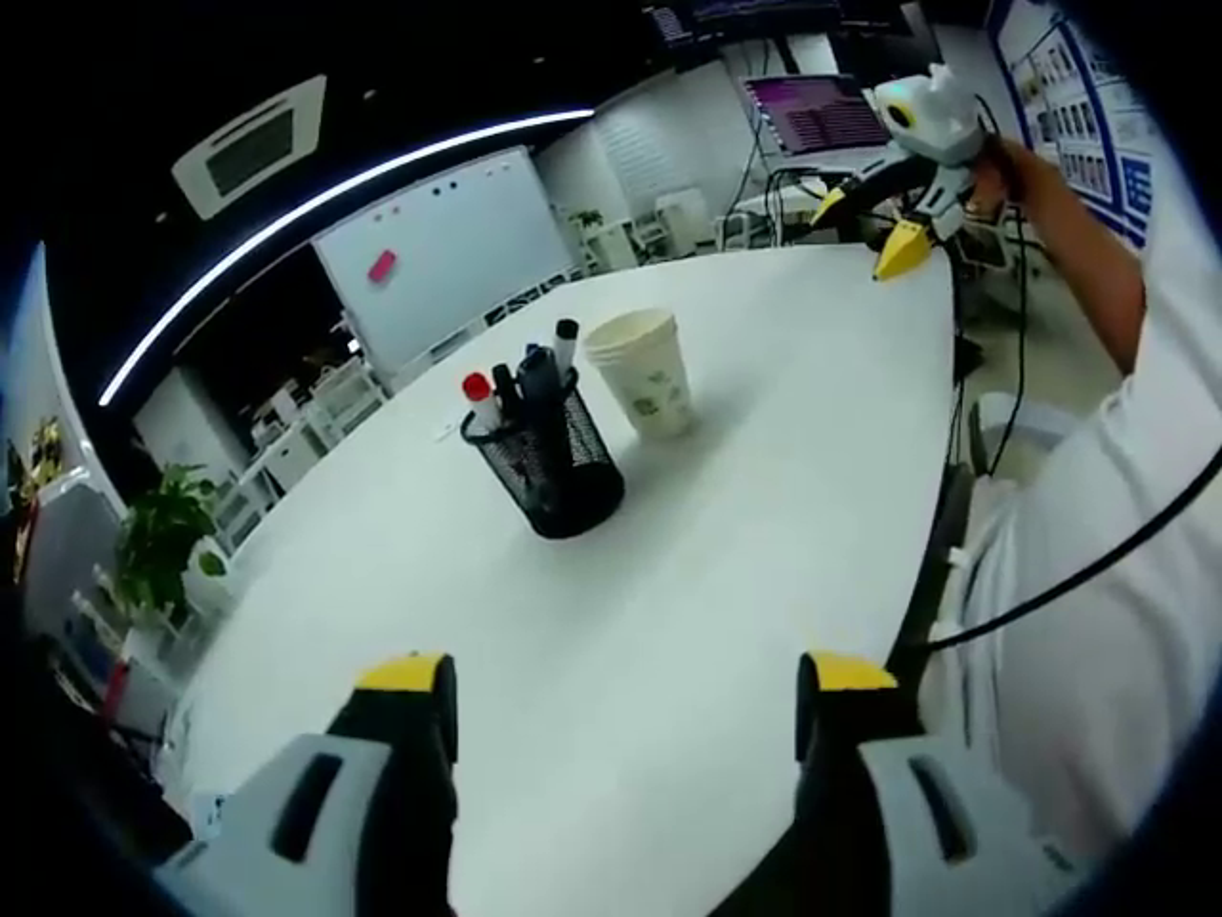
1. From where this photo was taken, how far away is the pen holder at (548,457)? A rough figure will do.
25 cm
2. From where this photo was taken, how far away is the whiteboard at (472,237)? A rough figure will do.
121 cm
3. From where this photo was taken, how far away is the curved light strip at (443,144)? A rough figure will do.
293 cm
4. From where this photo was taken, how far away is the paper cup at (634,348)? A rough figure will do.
28 cm
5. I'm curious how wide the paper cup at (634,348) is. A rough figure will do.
6 cm
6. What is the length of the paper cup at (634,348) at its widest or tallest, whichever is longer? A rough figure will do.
11 cm
